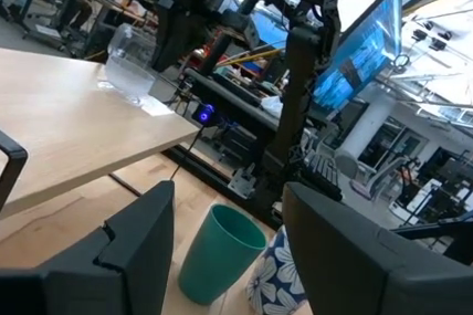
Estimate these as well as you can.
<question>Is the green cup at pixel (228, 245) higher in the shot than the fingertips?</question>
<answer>No.</answer>
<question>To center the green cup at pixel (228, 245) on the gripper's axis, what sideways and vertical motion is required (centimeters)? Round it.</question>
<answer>Right 2 centimeters, down 20 centimeters.</answer>
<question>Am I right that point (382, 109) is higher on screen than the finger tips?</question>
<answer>Yes.</answer>
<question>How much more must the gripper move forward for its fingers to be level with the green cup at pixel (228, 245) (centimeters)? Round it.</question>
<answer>Roughly 24 centimeters.</answer>
